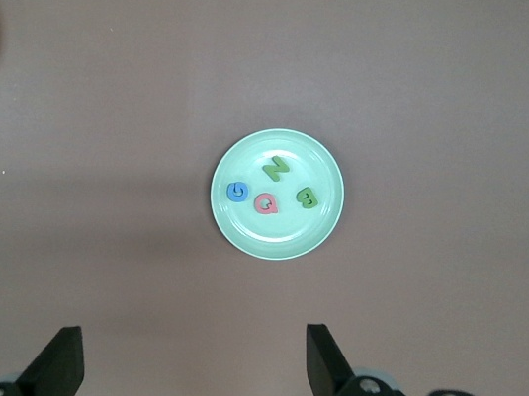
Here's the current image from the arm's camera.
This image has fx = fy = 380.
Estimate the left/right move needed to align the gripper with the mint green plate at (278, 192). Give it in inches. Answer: Right: 4.1 in
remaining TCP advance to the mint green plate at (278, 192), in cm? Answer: 43.1 cm
